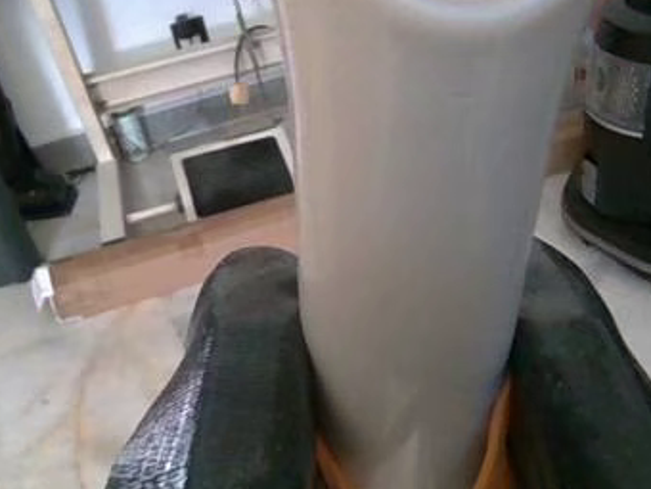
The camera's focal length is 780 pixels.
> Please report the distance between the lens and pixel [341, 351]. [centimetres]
approx. 6.9 cm
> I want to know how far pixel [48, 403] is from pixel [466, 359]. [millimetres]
approx. 1223 mm
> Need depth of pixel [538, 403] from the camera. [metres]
approx. 0.067 m
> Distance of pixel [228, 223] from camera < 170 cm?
yep
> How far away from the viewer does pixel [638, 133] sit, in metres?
approx. 1.105 m
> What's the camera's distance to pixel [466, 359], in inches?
approx. 2.6 in
